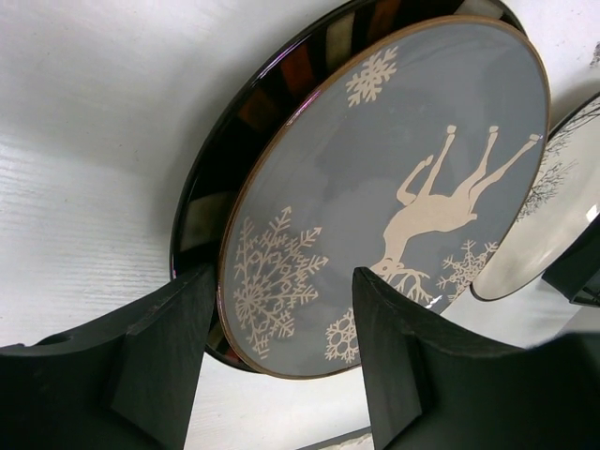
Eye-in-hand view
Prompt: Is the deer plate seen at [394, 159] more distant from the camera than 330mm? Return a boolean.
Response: False

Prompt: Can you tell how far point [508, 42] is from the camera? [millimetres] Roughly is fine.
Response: About 167mm.

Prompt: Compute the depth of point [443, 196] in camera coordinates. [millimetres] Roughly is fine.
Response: About 218mm.

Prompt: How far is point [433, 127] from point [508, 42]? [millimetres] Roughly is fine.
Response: About 48mm.

